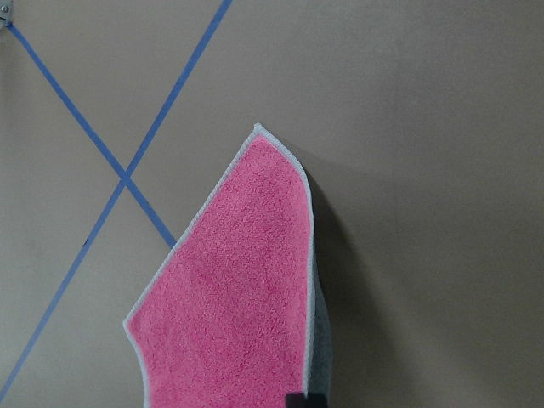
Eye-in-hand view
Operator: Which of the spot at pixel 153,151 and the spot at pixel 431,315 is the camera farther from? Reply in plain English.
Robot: I think the spot at pixel 153,151.
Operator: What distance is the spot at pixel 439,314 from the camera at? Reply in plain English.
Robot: Roughly 24.2 centimetres from the viewpoint.
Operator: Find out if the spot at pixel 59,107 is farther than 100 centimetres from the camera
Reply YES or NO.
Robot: NO
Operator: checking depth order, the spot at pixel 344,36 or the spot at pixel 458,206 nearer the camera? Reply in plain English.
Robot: The spot at pixel 458,206.
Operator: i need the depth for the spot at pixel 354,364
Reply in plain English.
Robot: Around 26.9 centimetres.
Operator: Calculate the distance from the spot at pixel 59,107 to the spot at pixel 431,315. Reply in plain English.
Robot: Roughly 47.5 centimetres.
